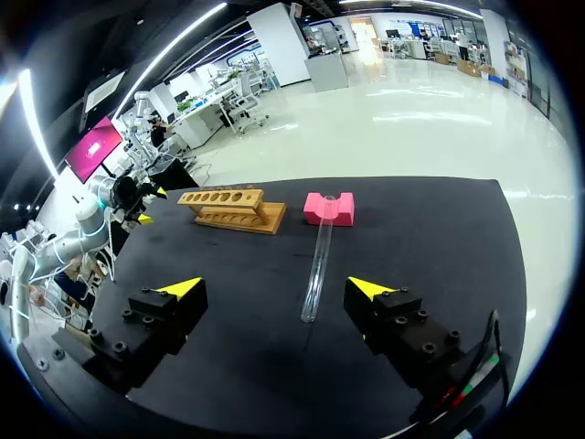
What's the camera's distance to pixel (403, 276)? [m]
0.2
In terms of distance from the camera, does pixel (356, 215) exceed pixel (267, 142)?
no
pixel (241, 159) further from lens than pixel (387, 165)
yes
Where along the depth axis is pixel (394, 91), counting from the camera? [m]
2.3
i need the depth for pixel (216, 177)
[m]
2.4
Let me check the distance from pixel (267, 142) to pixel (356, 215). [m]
2.4
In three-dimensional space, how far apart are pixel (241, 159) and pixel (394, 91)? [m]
2.8
